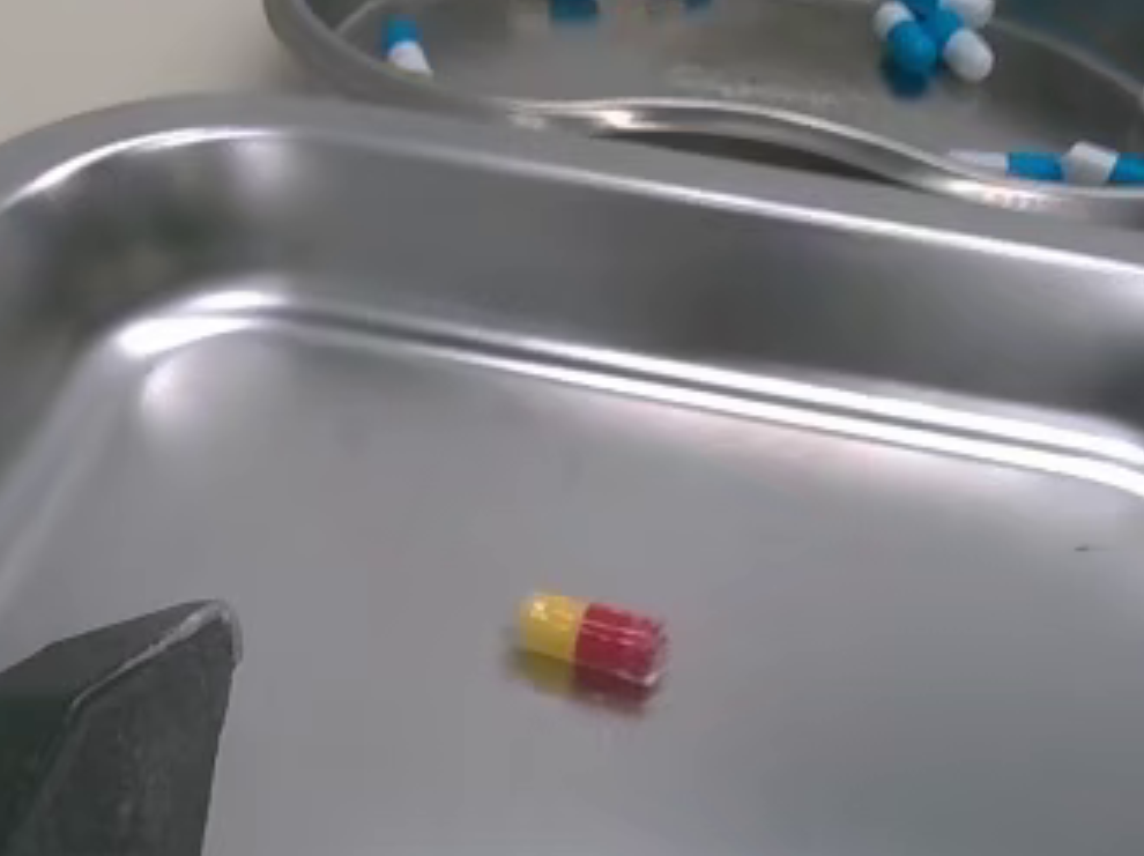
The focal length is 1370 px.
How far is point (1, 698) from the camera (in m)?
0.075
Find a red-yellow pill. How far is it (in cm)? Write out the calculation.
Pixel: (608, 642)
Edges: (519, 620), (664, 656)
Apparent size = √((664 − 519)² + (656 − 620)²) = 149 px
Actual size ≈ 1.8 cm
Depth = focal length × actual size / apparent size = 1370 × 1.8 / 149 = 16.6 cm
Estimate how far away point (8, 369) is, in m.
0.173
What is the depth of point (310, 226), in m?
0.200
